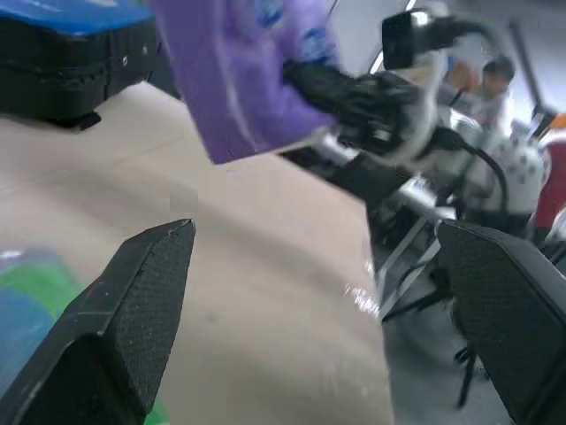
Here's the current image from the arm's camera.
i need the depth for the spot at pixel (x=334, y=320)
About 32.9 cm.
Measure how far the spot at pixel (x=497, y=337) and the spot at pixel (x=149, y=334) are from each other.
Around 7.2 cm, point to point.
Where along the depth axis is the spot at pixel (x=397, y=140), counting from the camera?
It's roughly 26.0 cm from the lens.
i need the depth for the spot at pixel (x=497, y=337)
About 7.2 cm.
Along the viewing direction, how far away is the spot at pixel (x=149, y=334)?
Close to 6.9 cm.
